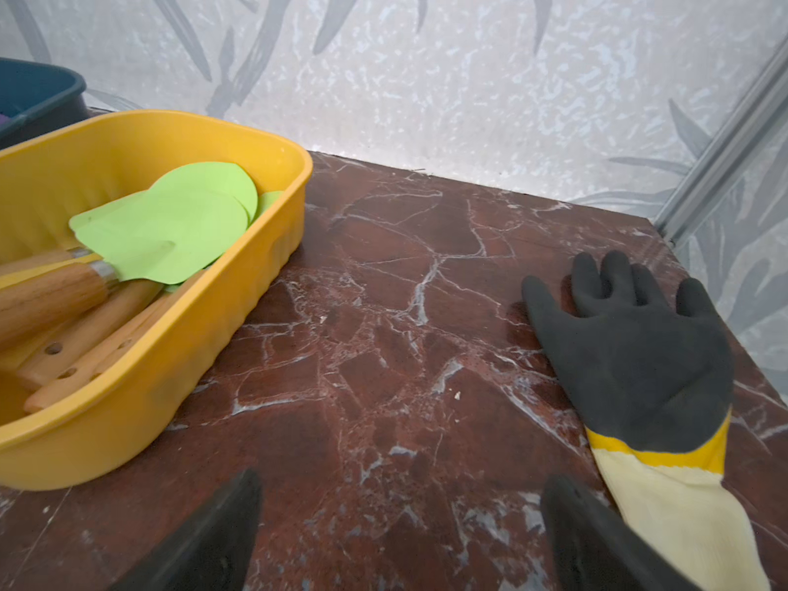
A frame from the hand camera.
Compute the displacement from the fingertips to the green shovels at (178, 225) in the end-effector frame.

left: 0.160 m, up: 0.024 m, forward: 0.170 m

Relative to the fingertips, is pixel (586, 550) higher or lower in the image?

lower

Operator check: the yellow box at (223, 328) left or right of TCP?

left

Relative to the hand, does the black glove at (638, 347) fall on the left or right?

right

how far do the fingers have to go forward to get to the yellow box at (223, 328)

0.096 m

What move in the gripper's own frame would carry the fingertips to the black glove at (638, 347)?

right: 0.156 m, down: 0.038 m, forward: 0.120 m

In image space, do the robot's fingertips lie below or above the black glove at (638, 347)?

below

